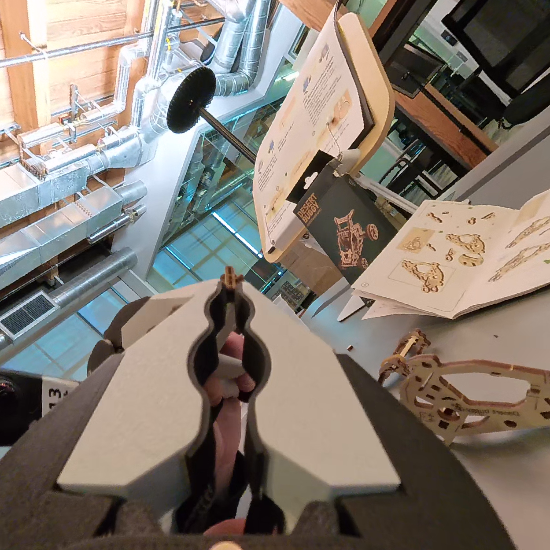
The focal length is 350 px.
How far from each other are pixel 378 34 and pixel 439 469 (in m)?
1.970

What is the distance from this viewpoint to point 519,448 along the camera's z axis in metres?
0.161

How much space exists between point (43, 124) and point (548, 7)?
3.336 meters

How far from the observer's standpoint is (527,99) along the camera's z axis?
182.8cm

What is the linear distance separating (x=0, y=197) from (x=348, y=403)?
11.263ft

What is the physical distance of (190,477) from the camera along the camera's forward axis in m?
0.065

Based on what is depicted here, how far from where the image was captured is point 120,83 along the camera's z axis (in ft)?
10.914

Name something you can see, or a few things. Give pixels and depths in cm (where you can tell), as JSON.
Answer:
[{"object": "dark box", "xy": [343, 235], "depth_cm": 50.6}, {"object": "open instruction booklet", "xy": [494, 245]}, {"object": "grey table", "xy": [540, 537], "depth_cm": 12.5}, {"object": "stand", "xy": [320, 116], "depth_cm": 58.8}]

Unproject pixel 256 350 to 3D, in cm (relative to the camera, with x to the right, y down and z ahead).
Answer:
(-0.6, 2.2, 9.9)

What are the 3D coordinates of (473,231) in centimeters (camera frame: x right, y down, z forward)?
(18.5, -3.6, 37.6)

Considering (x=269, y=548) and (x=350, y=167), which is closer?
(x=269, y=548)

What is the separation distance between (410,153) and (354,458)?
251.8cm

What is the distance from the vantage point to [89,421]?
6.7 cm

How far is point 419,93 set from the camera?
2590 mm

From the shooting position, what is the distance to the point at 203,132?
12.990 ft

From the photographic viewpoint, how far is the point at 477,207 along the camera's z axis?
403mm

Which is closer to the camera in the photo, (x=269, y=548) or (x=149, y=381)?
(x=269, y=548)
